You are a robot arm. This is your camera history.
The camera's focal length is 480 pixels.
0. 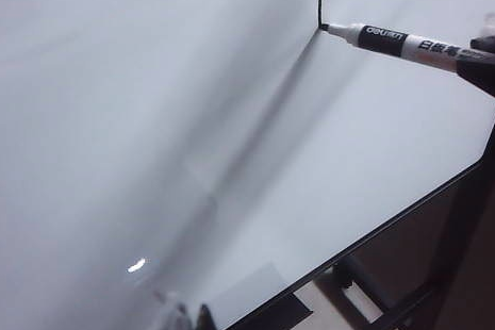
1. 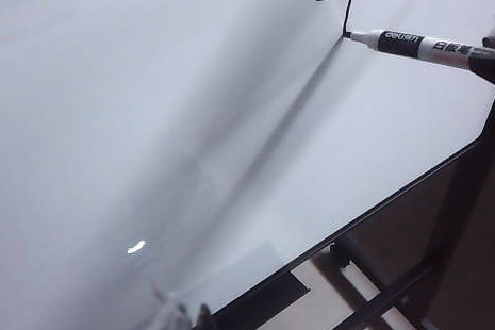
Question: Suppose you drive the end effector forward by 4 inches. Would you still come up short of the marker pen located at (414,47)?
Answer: Yes.

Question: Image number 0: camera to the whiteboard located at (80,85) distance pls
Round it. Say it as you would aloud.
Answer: Ten inches.

